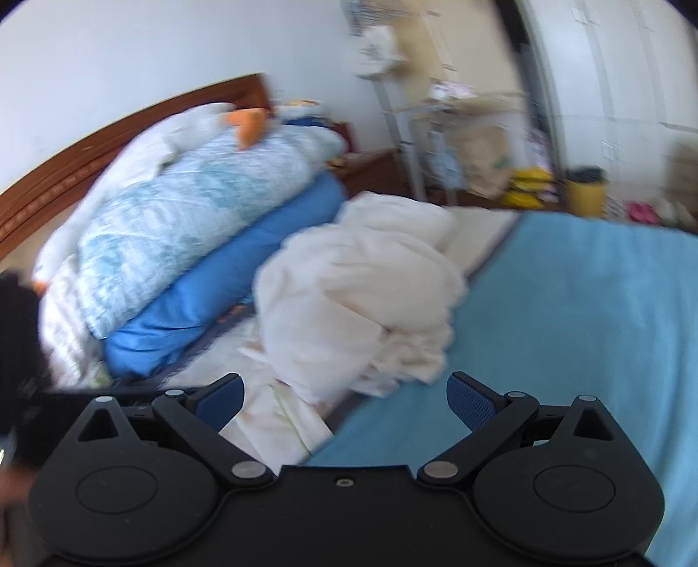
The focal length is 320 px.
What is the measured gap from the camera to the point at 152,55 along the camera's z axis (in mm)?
800

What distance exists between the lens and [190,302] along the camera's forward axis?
58.5cm

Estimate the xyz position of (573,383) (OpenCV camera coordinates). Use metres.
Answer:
(0.226, 0.079, 0.258)

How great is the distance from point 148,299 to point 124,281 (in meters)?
0.06

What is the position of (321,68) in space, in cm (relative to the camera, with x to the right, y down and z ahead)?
(-12.6, -123.3, 137.3)

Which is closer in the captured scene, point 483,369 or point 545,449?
point 545,449

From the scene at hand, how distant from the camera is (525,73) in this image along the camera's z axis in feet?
4.19

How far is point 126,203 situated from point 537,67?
1.92m

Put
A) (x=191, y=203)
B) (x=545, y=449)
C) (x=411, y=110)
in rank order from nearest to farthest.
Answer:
(x=545, y=449) → (x=191, y=203) → (x=411, y=110)

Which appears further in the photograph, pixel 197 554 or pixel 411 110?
pixel 411 110

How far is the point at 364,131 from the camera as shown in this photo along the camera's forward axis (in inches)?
64.34

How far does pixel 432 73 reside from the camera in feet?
5.29

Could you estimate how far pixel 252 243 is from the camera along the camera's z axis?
641 millimetres

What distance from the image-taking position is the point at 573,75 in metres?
1.06

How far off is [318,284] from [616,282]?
0.42 metres

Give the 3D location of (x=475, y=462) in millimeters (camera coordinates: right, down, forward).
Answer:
(27, 33, 58)

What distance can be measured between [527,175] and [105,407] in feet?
6.45

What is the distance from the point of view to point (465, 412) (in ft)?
0.36

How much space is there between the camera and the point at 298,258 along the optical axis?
515mm

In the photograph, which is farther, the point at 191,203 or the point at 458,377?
the point at 191,203

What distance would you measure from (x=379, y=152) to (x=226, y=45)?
33.81 inches

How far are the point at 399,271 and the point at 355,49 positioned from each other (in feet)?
5.79

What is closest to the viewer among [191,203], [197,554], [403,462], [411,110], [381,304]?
[197,554]
